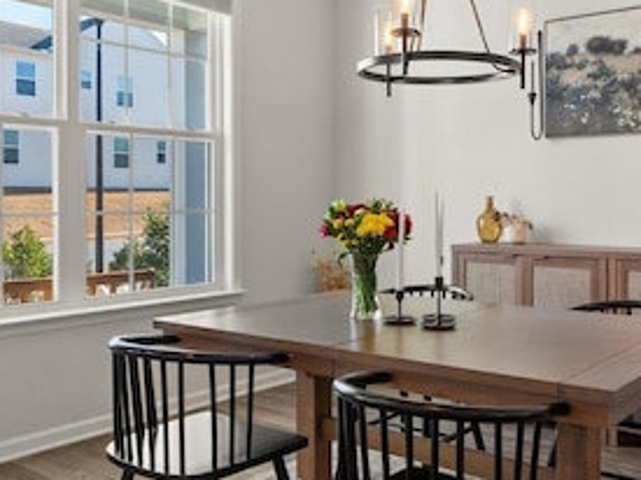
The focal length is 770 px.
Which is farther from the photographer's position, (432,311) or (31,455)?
(31,455)

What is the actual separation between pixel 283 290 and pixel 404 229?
8.63 feet

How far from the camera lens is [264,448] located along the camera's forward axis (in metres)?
2.32

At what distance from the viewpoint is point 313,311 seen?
2994 millimetres

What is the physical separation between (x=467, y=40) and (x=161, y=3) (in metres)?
1.83

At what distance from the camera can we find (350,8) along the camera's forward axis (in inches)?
211

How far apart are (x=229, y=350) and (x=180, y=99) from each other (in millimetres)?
2464

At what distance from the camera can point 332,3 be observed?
5448mm

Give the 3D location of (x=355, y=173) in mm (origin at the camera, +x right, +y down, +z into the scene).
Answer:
(261, -469, 5403)

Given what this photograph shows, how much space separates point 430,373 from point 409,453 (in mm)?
281

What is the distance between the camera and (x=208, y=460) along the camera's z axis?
2240 millimetres

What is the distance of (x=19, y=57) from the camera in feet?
13.2

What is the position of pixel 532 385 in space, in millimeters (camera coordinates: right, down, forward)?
(523, 356, 1858)

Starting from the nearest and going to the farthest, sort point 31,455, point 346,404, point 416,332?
point 346,404, point 416,332, point 31,455

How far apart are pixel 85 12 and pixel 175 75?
0.65m

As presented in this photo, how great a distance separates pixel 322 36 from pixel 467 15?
114cm

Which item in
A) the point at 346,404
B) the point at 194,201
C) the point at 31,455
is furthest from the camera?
the point at 194,201

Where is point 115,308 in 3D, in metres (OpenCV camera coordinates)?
(-1.07, 0.36, 4.31)

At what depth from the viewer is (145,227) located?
4600mm

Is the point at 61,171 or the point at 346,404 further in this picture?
the point at 61,171

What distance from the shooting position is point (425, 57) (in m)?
2.24

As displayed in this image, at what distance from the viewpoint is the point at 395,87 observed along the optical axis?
509cm

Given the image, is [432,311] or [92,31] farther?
[92,31]
